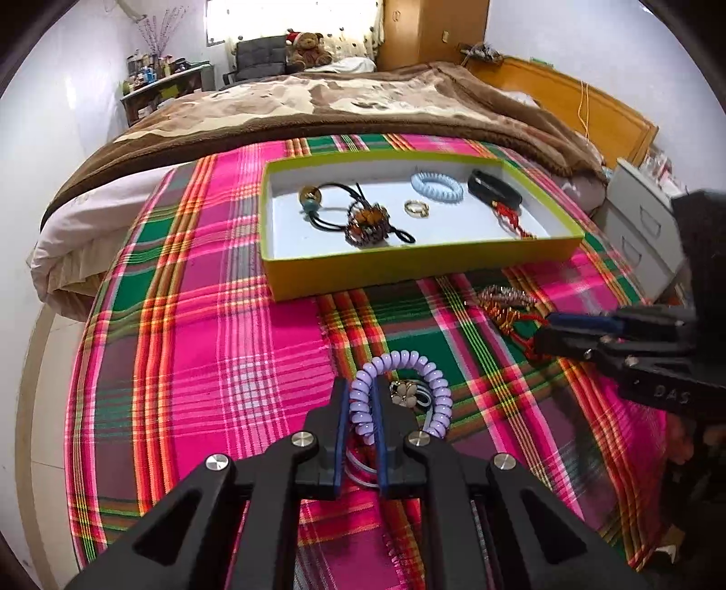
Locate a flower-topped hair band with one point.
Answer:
(402, 393)

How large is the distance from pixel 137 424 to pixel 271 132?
49.8 centimetres

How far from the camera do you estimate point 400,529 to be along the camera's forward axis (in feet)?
0.32

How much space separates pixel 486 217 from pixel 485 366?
0.526 feet

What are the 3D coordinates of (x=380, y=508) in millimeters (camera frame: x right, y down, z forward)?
(10, 89, 104)

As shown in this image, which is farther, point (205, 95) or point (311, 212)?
point (205, 95)

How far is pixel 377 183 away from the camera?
10.19 inches

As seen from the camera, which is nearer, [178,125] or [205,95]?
[178,125]

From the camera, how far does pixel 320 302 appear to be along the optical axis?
0.17 m

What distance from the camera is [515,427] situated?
0.13 metres

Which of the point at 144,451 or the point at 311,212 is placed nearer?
the point at 144,451

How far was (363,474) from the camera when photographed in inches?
4.45

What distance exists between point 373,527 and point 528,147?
0.77 m

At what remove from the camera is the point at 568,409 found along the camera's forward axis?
0.13m

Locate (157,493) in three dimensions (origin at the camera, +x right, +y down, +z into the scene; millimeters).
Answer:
(-103, 93, 92)

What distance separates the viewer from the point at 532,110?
0.67 meters

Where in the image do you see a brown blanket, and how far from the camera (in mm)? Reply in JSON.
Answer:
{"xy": [363, 105], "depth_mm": 736}

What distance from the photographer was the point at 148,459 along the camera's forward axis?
0.335 ft

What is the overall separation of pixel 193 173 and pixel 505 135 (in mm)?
643
